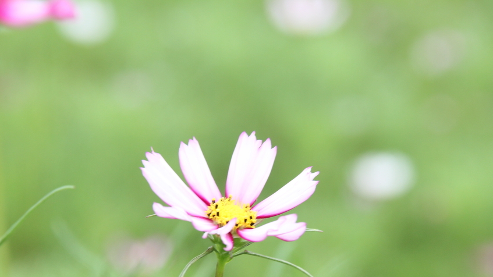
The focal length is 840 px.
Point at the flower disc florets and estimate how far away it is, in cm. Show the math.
Position in the image: (231, 213)
Endpoints: (208, 207), (255, 219)
Size in pixels = sqrt((255 - 208)**2 + (219 - 207)**2) = 49 px
Real size ~ 1.5 cm
Distance from the camera = focal length * real size / size in pixels = 840 * 1.5 / 49 = 25.7 cm
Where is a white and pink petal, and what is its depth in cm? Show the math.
Position in the image: (249, 168)
Endpoints: (240, 202), (255, 132)
Size in pixels = sqrt((255 - 240)**2 + (202 - 132)**2) = 72 px
Real size ~ 2.3 cm
Distance from the camera = focal length * real size / size in pixels = 840 * 2.3 / 72 = 26.8 cm
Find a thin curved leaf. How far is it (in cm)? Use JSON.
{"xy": [295, 267], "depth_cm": 24.2}
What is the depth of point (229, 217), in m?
0.265
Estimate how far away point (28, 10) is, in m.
0.391
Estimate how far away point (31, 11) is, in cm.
39.0
